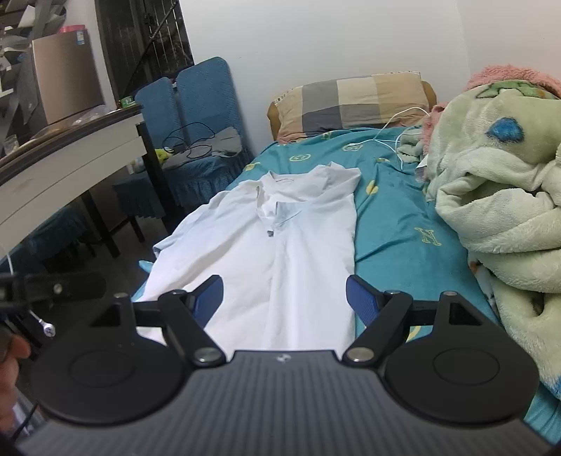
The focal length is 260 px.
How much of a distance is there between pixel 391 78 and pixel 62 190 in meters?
1.338

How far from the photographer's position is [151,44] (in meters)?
1.372

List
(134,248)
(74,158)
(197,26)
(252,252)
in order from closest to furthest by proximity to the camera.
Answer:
(252,252)
(74,158)
(197,26)
(134,248)

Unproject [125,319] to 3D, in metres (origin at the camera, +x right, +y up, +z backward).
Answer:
(-0.051, -0.032, -0.067)

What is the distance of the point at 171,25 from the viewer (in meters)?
1.269

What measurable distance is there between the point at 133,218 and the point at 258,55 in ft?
4.036

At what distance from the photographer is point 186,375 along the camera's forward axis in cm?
5.1

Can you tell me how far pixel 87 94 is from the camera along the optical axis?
1.442m

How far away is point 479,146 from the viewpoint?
265mm

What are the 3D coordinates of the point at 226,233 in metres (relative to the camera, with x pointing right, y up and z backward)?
(-0.122, -0.031, -0.528)

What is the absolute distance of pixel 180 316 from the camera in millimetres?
73

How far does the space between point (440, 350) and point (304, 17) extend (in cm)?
146.2

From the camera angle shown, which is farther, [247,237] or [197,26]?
[197,26]

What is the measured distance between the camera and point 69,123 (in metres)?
1.320

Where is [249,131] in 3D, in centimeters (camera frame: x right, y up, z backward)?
(-21.5, 51.6, -148.5)

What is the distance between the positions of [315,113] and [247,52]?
1.985 feet

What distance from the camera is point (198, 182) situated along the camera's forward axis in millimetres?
1238

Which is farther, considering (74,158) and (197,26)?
(197,26)

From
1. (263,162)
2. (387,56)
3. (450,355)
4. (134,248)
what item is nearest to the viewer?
(450,355)

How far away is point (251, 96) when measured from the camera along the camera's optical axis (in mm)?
1370

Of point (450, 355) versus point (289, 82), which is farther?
point (289, 82)

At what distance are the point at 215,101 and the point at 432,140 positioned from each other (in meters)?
1.291

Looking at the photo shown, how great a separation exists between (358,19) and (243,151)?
0.947 metres
